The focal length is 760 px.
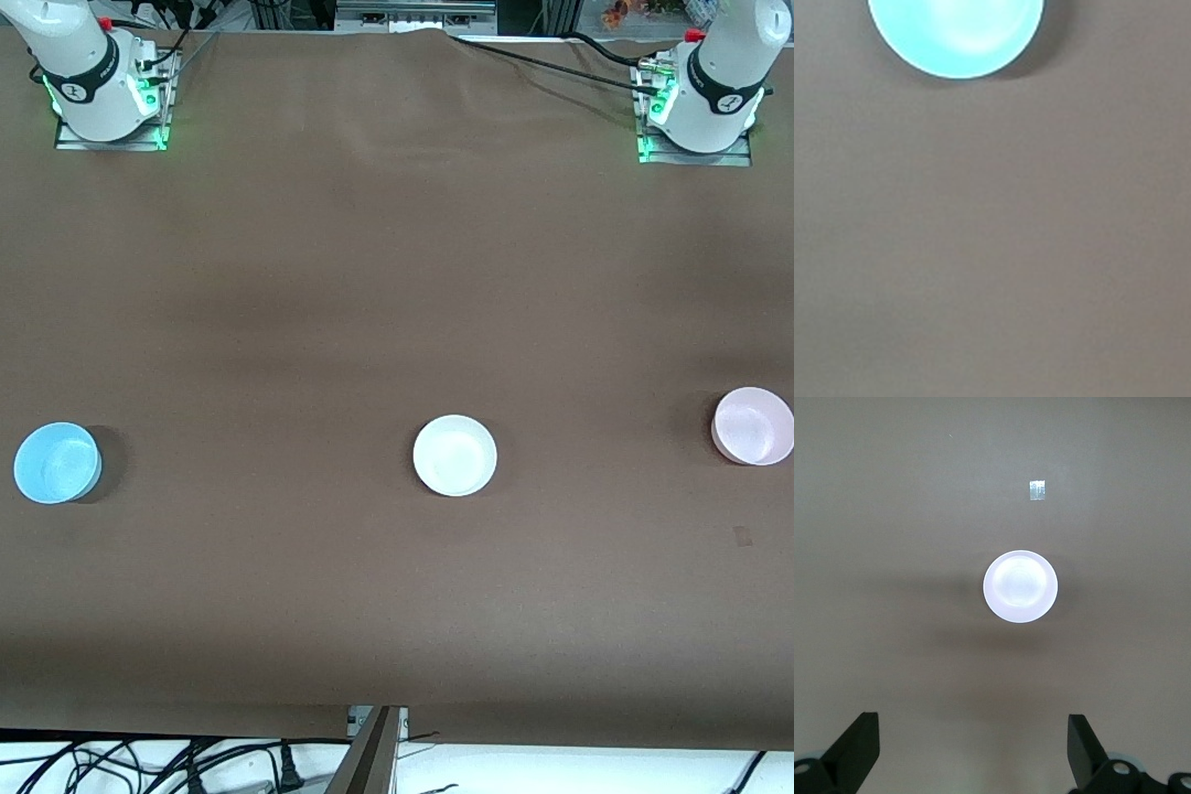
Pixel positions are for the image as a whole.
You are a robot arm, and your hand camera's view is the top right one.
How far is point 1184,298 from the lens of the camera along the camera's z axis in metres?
0.589

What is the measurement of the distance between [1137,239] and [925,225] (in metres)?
0.165

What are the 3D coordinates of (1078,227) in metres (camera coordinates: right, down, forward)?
(0.068, 0.023, 0.591)

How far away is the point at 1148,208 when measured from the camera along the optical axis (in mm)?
575

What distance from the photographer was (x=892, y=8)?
545 mm

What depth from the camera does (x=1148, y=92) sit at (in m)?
0.551

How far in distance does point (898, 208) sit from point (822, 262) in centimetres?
7.9

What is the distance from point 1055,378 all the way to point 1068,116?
0.218 m

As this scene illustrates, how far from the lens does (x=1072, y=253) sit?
0.597m

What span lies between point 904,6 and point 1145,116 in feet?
0.619

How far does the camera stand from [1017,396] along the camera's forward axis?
64.1 cm

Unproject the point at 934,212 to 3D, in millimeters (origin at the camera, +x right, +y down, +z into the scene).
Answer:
(-43, 10, 611)

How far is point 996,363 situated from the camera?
2.089ft

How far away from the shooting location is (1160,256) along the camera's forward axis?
0.584m

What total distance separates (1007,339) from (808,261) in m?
0.170

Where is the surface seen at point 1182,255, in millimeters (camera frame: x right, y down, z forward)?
(148, 45, 579)

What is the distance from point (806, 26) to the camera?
1.939 feet

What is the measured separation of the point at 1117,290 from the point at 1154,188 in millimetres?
89
